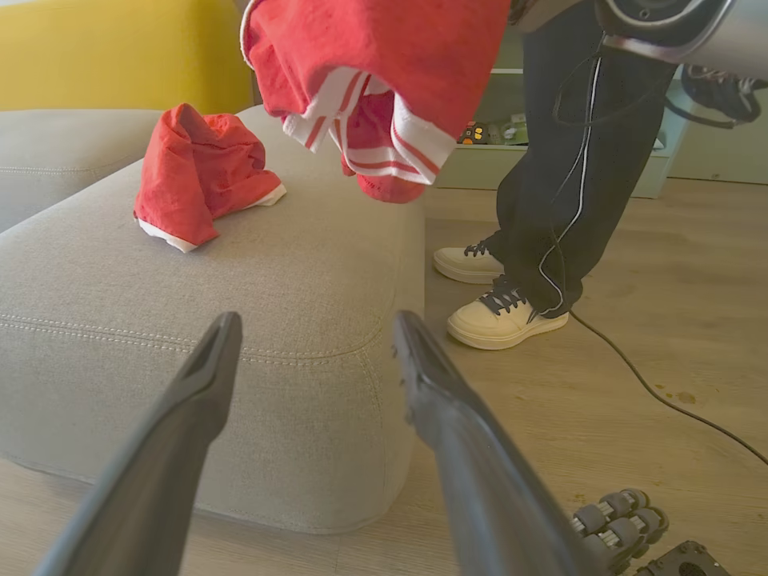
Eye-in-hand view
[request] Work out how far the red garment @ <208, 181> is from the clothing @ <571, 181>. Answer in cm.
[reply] 55.2 centimeters
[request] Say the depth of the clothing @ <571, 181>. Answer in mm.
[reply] 614 millimeters
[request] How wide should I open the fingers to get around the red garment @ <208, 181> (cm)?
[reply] 15.4 centimeters
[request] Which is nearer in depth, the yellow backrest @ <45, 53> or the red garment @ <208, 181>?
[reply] the red garment
